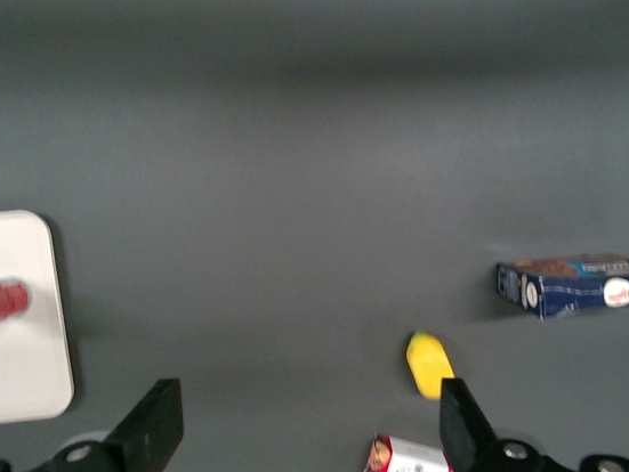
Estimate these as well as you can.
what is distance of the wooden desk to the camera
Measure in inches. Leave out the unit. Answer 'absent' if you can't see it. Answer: absent
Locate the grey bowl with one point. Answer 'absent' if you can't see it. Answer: absent
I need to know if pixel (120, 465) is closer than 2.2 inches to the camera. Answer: No.
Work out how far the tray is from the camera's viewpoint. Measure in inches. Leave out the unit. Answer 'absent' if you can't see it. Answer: 22.7
